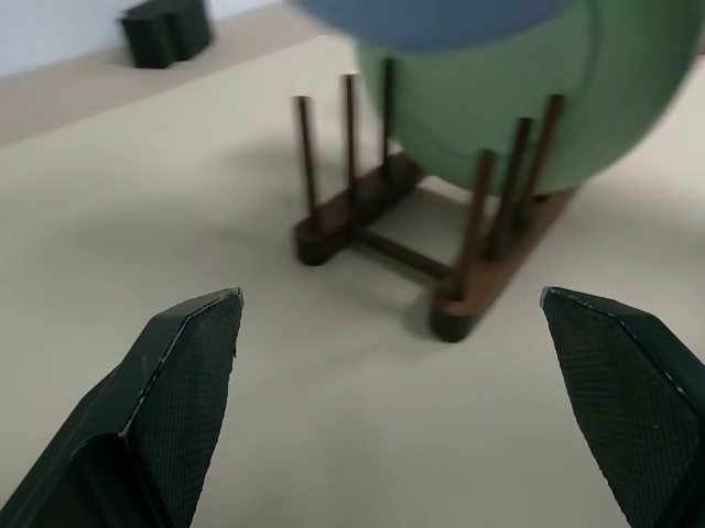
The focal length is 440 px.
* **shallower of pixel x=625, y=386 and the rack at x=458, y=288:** pixel x=625, y=386
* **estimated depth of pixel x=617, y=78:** 19.5 cm
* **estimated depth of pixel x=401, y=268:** 25.5 cm
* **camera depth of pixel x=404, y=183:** 30.7 cm
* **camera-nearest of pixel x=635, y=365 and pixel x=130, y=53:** pixel x=635, y=365
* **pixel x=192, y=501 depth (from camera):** 7.2 cm
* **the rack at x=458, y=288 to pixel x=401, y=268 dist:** 5.6 cm
